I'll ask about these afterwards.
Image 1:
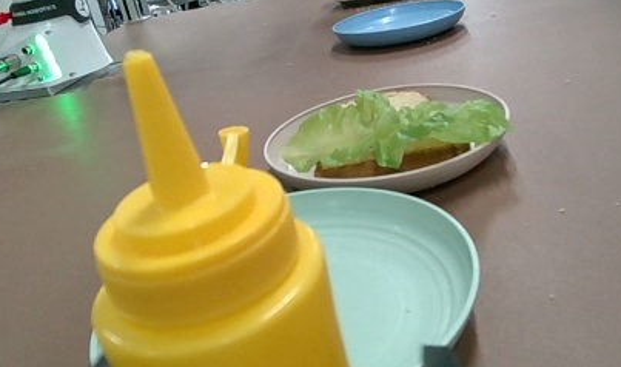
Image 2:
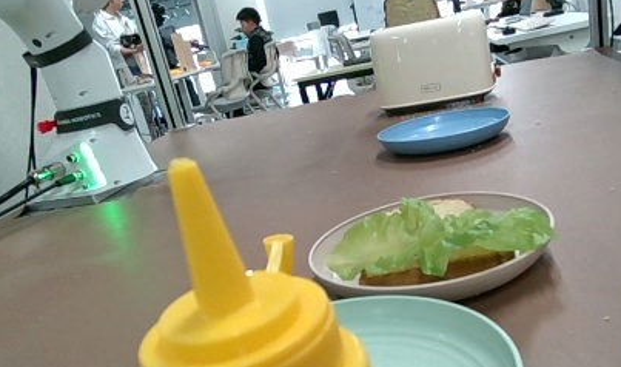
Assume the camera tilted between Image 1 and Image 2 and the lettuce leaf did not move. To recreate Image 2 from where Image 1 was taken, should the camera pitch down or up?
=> up
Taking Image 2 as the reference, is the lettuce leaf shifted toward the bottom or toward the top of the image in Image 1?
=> toward the top
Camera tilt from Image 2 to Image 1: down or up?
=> down
